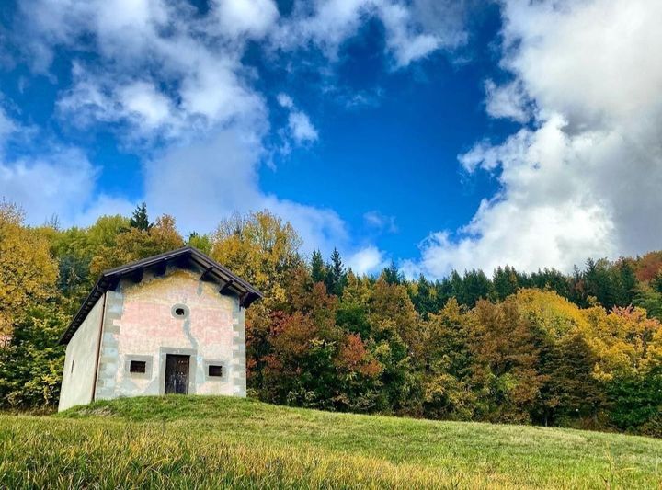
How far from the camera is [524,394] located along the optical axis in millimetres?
41562

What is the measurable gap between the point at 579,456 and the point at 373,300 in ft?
117

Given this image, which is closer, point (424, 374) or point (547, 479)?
point (547, 479)

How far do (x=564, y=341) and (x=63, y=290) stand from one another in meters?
45.0

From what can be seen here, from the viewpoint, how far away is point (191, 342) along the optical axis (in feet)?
78.9

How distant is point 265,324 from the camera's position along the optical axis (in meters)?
37.1

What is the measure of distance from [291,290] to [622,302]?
61637 mm

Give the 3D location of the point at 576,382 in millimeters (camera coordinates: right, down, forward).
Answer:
(21301, 11944, 43312)

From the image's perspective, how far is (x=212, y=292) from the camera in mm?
25609

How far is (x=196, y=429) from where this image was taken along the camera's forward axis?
13.5 m

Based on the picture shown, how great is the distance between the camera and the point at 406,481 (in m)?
6.08

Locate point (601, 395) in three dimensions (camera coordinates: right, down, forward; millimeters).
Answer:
(23062, 12842, 42594)

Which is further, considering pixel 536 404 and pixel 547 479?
pixel 536 404

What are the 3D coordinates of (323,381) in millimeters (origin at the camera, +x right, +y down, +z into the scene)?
(-574, 10059, 36719)

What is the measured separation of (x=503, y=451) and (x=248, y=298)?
16.8 meters

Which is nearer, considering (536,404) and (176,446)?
(176,446)

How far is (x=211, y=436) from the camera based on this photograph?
10180mm

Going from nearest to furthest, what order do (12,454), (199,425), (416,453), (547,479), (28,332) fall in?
1. (12,454)
2. (547,479)
3. (416,453)
4. (199,425)
5. (28,332)

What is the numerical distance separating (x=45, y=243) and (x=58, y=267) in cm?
447

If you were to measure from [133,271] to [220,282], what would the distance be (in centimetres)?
432

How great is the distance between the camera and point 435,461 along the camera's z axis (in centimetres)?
998

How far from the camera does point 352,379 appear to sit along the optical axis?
37.5m

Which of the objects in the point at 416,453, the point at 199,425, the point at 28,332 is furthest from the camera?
the point at 28,332
